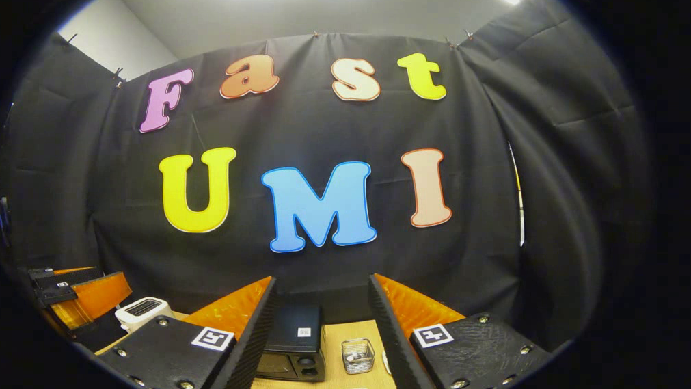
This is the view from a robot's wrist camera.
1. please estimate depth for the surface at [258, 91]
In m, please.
0.704 m
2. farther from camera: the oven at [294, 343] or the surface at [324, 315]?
The surface at [324, 315]
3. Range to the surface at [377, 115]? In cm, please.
77.2 cm
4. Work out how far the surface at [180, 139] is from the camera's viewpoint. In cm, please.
63.3 cm
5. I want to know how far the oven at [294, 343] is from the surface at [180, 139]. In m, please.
0.846 m
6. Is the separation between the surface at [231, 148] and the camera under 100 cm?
Yes
